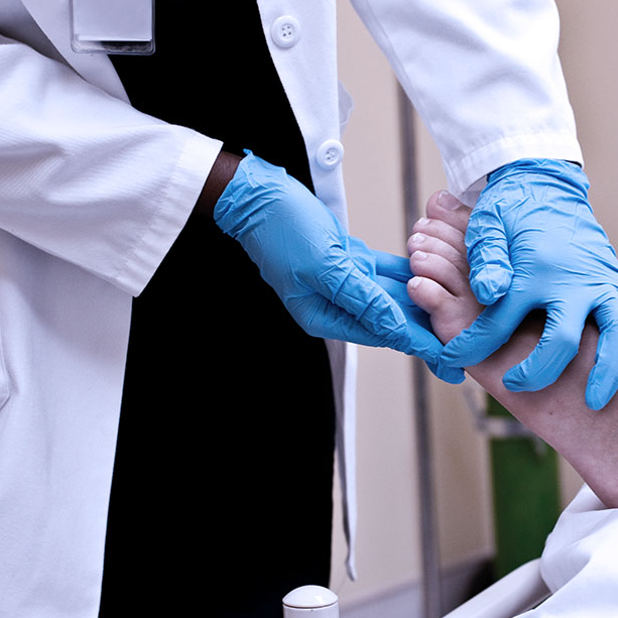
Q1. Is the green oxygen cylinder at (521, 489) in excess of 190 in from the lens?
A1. no

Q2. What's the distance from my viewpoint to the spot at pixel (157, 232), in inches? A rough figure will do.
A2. roughly 37 in

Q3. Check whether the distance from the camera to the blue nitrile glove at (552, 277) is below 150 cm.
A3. yes

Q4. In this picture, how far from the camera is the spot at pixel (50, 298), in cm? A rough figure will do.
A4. roughly 97 cm

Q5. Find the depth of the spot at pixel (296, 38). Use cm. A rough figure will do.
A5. roughly 103 cm

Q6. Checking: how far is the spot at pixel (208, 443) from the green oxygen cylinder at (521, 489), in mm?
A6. roughly 1035 mm

